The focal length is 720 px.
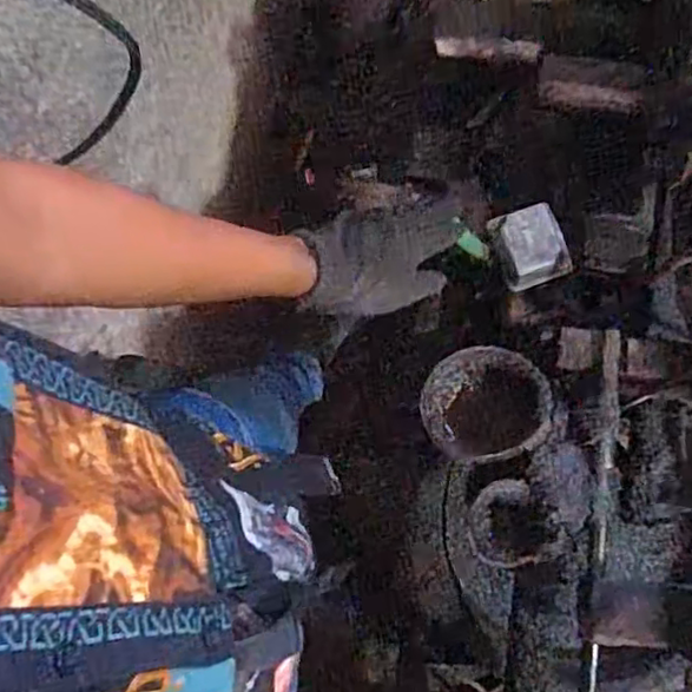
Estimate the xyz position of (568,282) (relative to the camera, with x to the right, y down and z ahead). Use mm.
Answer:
(245, -67, 771)

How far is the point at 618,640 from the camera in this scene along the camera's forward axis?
603mm

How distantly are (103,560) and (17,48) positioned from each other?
0.65 m

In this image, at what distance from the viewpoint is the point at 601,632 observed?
0.61 meters

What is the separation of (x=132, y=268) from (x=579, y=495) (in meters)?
0.44

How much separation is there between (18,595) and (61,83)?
2.378 feet

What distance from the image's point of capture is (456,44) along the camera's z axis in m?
0.87

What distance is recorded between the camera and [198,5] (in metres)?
1.15

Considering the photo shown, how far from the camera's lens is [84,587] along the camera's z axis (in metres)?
0.28

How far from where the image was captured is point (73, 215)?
0.42 metres

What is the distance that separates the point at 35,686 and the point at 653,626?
521 mm

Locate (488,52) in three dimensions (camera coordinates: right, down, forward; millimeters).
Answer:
(178, -353, 886)

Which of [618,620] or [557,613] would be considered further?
[557,613]

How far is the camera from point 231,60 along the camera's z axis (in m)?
1.39

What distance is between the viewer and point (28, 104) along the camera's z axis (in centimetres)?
79.6

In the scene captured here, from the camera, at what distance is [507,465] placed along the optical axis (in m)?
0.69

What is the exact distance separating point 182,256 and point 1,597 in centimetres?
27.6

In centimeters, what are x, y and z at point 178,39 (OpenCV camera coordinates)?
(-23.1, -43.4, 108.9)

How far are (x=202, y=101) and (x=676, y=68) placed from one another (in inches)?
29.12
